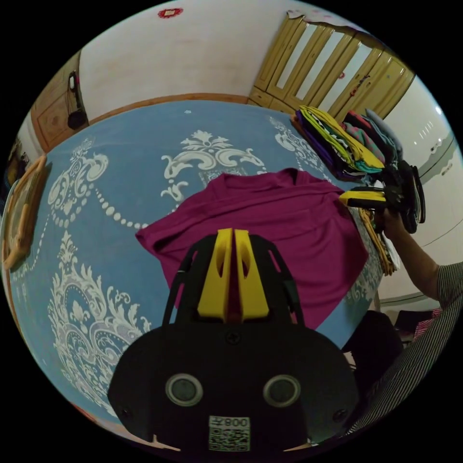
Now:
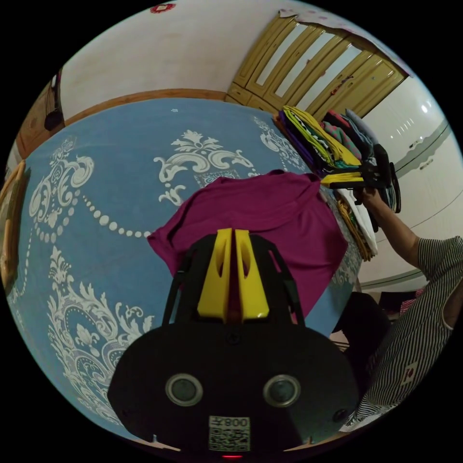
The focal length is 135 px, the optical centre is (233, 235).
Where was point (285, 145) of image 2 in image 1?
[302, 145]
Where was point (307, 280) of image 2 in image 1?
[315, 292]
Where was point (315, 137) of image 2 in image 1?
[334, 136]
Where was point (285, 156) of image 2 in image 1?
[302, 156]
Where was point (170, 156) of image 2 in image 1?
[178, 154]
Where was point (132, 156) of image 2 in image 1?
[142, 155]
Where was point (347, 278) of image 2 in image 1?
[364, 294]
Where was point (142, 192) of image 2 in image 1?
[147, 187]
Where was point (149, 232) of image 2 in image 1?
[146, 224]
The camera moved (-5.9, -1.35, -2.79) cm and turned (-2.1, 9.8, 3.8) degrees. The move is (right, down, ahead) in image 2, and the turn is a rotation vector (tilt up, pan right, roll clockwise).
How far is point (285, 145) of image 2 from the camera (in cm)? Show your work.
In image 1: (302, 145)
Lens distortion: too large to triangulate
Depth ≈ 66.4 cm
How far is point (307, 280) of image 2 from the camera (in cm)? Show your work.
In image 1: (315, 292)
Lens distortion: too large to triangulate
Depth ≈ 37.6 cm
